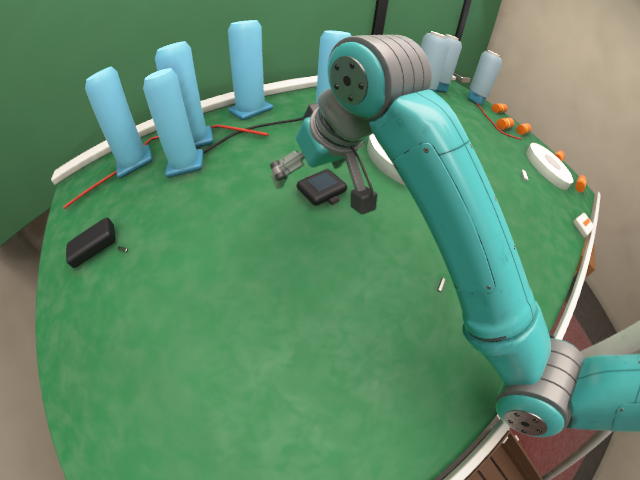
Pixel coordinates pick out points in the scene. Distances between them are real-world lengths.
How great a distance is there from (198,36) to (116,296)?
2.627 ft

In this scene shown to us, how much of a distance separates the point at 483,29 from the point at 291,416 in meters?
2.224

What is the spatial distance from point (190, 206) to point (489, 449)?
674 mm

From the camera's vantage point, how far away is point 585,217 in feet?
1.744

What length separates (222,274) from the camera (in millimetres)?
387

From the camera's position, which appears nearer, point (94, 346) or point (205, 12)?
point (94, 346)

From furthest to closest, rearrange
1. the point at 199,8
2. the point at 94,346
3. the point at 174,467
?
1. the point at 199,8
2. the point at 94,346
3. the point at 174,467

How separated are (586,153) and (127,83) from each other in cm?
256.6

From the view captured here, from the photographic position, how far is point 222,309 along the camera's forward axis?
1.159ft

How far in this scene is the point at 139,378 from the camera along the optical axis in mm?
272

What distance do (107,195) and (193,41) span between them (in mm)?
561

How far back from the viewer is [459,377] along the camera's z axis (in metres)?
0.307

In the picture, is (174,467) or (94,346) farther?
(94,346)

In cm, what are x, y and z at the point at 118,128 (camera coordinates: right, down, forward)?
(-47.0, -26.0, 42.2)

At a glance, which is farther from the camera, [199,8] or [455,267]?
[199,8]

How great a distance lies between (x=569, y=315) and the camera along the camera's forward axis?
0.341m

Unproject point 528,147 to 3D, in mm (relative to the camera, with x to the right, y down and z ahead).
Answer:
(908, -403, 796)

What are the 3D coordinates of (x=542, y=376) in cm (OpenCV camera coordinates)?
(23.6, 14.5, 16.8)

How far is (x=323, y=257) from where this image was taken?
419 millimetres

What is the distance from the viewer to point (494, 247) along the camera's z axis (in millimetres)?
170

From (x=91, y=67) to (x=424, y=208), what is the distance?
97.0 cm

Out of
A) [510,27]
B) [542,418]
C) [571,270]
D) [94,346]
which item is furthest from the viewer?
[510,27]

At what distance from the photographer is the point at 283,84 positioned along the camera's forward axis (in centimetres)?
78.2
